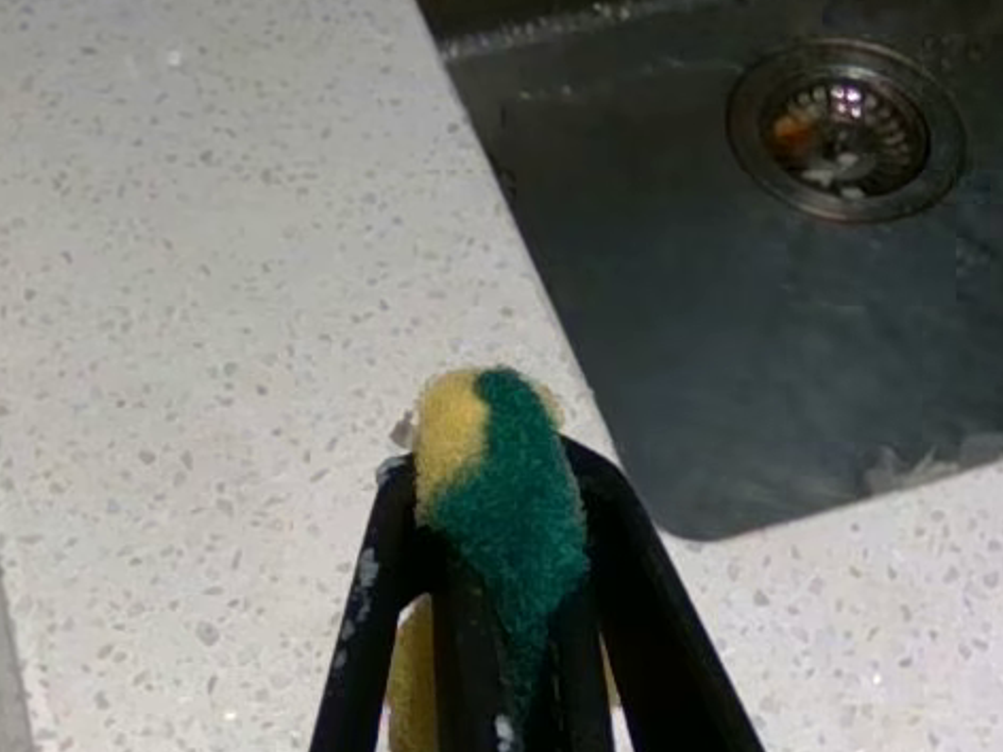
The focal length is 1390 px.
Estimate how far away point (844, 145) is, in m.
0.694
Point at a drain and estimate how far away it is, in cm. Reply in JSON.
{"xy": [846, 130], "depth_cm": 69.8}
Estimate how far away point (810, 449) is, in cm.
61.1
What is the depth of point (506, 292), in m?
0.374
